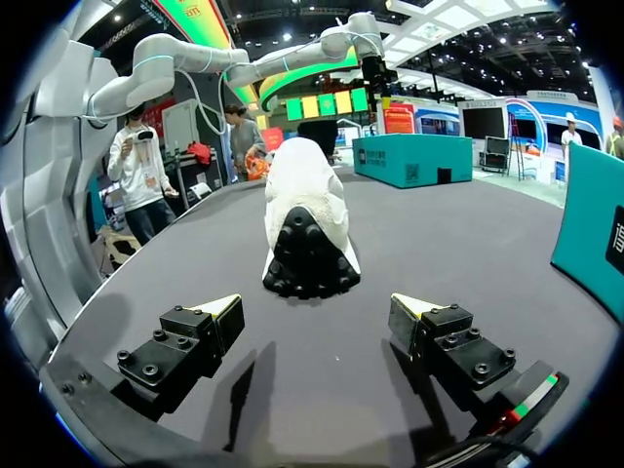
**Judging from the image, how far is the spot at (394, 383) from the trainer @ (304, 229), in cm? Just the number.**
12

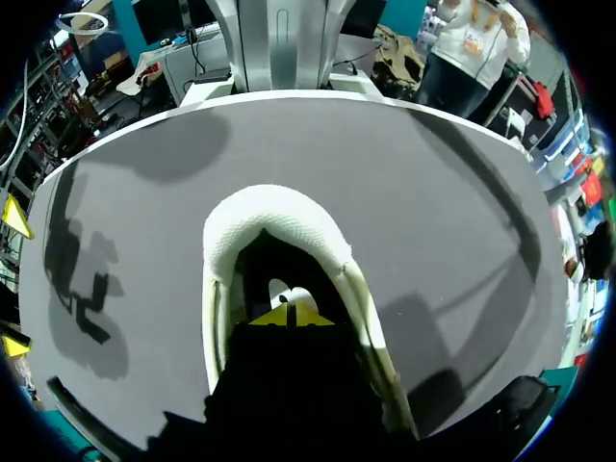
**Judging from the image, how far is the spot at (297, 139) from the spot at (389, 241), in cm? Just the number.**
16

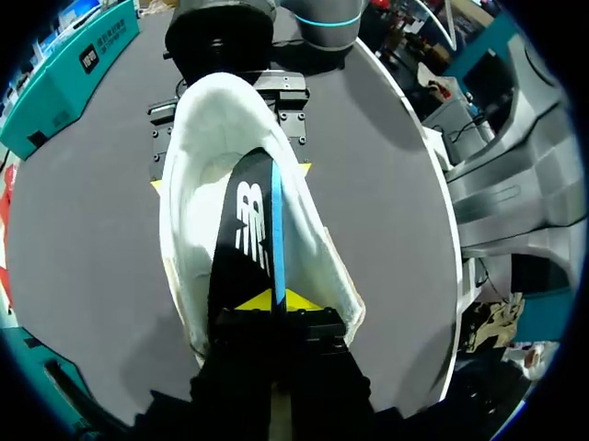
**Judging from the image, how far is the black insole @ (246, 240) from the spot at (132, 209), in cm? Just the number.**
14

